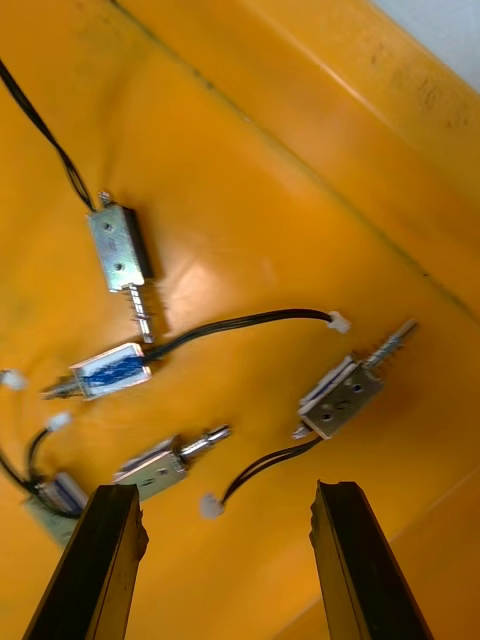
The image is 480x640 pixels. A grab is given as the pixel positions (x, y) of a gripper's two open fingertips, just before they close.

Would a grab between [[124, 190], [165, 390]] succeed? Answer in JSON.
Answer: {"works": true}

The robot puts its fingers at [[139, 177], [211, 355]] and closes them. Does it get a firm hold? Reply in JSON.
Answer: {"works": true}

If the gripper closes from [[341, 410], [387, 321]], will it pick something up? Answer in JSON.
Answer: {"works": false, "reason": "finger_hits_object"}

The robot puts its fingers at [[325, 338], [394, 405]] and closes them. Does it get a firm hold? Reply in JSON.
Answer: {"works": true}

